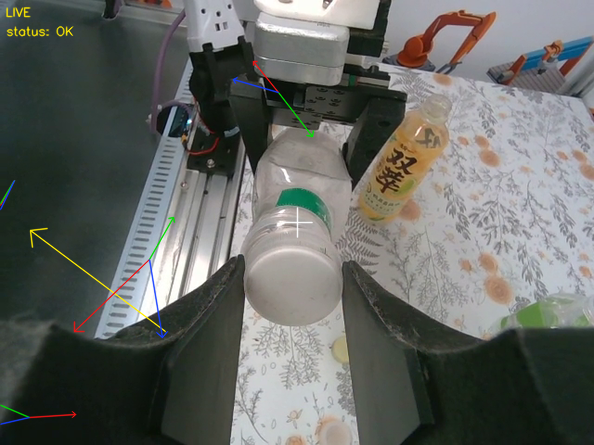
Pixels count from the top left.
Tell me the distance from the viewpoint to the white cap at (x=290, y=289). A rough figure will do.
0.14 metres
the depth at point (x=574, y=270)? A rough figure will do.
0.55 metres
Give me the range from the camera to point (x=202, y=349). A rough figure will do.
0.08 metres
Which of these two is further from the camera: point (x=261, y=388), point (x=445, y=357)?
Point (x=261, y=388)
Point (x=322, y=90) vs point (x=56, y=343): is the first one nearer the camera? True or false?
False
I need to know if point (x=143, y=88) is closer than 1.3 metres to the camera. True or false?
True
